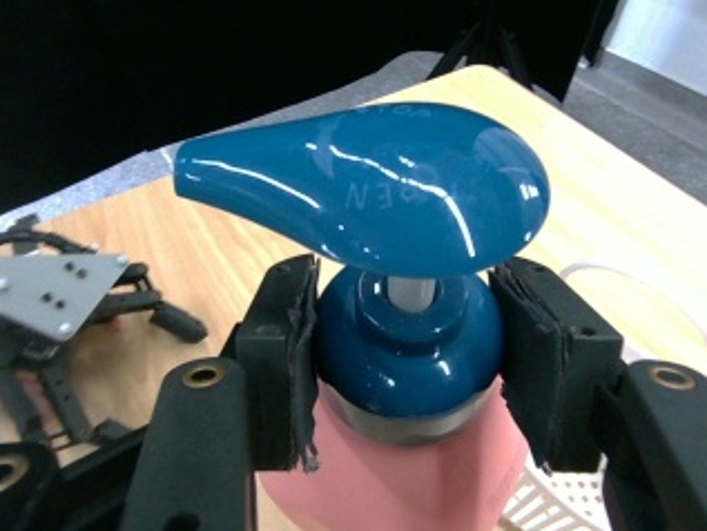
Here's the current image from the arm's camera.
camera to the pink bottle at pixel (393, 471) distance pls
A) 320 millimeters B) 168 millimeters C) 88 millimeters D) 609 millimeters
C

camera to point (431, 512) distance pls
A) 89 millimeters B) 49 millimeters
A

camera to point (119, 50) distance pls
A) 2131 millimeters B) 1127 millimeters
B

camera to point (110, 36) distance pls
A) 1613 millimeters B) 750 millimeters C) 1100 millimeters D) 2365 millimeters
C

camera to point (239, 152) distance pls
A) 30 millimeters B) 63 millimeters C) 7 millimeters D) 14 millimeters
B

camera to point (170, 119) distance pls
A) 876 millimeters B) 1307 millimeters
B

